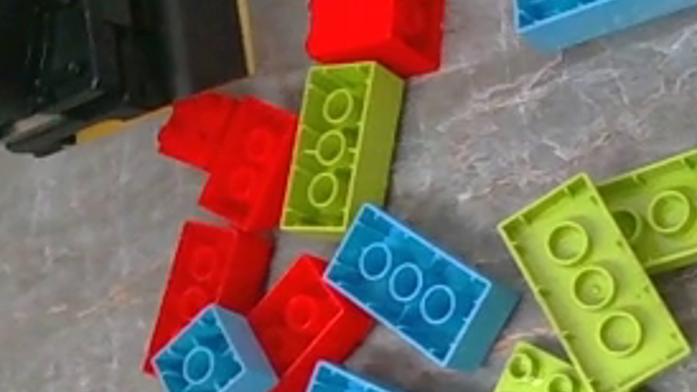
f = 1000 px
If you spun the picture half a turn, which of the small lime green brick at pixel x=670, y=210 or the longer lime green brick at pixel x=583, y=273 would sit lower in the frame?
(1) the longer lime green brick
(2) the small lime green brick
2
Is the small lime green brick at pixel x=670, y=210 closer to the image's right edge than to its left edge?
(1) yes
(2) no
1
